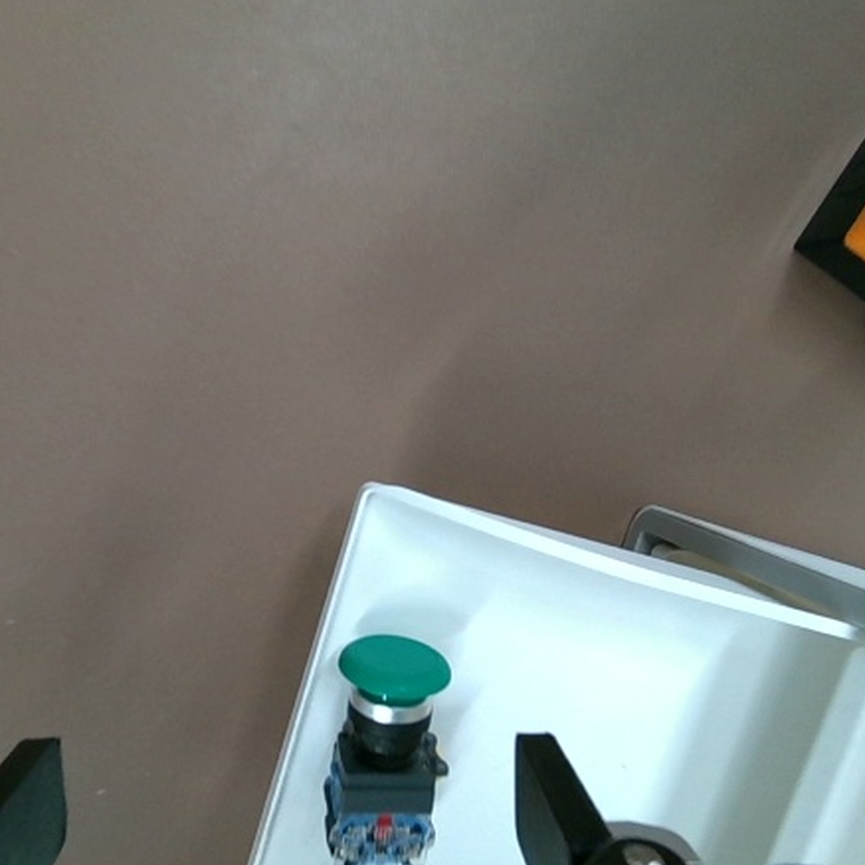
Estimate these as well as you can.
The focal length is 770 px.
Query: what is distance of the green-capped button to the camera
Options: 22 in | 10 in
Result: 10 in
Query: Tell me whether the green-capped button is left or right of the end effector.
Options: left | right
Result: right
